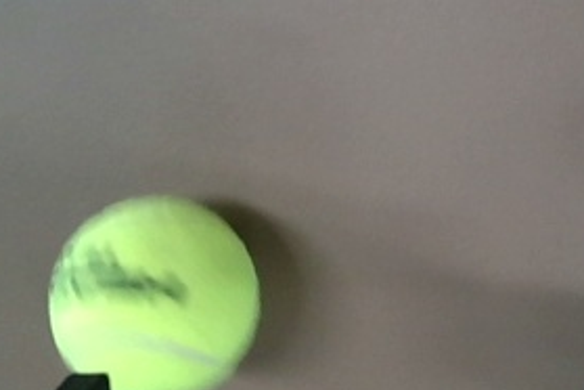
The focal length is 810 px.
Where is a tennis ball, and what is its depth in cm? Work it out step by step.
Position in the image: (151, 292)
Endpoints: (58, 349), (247, 254)
Size in pixels = sqrt((247 - 58)**2 + (349 - 254)**2) = 212 px
Physical size ~ 6.3 cm
Depth = focal length * physical size / size in pixels = 810 * 6.3 / 212 = 24.1 cm
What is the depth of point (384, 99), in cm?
27.9
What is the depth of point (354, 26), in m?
0.277
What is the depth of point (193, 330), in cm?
24.5
